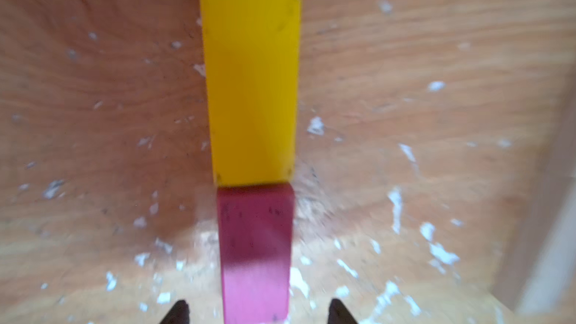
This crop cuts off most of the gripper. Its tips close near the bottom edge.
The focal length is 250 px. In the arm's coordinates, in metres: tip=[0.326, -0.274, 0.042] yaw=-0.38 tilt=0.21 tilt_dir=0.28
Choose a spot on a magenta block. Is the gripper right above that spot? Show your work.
Magenta block: pixel (253, 253)
Spot straight below the gripper: (255, 293)
Offset right in the image ≈ 0.000 m
Offset up in the image ≈ 0.019 m
Image right, in the arm's axes = (cos(yaw), sin(yaw)) = (cos(-0.38), sin(-0.38)) = (0.929, -0.371)
Image up, in the arm's axes = (-sin(yaw), cos(yaw)) = (0.371, 0.929)
Move = offset right * image right + offset up * image up = 0.000 * (0.929, -0.371) + 0.019 * (0.371, 0.929) = (0.007, 0.018) m
New position = tip + move = (0.326, -0.274) + (0.007, 0.018) = (0.333, -0.256) m
Length of the move = sqrt(0.007^2 + 0.018^2) = 0.019 m
Lined up (within 0.02 m)? 0.019 < 0.02, so yes
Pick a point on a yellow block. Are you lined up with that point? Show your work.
Yellow block: pixel (252, 80)
Spot straight below the gripper: (255, 293)
Offset right in the image ≈ 0.001 m
Offset up in the image ≈ 0.079 m
Image right, in the arm's axes = (cos(yaw), sin(yaw)) = (cos(-0.38), sin(-0.38)) = (0.929, -0.371)
Image up, in the arm's axes = (-sin(yaw), cos(yaw)) = (0.371, 0.929)
Move = offset right * image right + offset up * image up = 0.001 * (0.929, -0.371) + 0.079 * (0.371, 0.929) = (0.030, 0.073) m
New position = tip + move = (0.326, -0.274) + (0.030, 0.073) = (0.356, -0.201) m
Length of the move = sqrt(0.030^2 + 0.073^2) = 0.079 m
Lined up (within 0.02 m)? 0.079 >= 0.02, so no
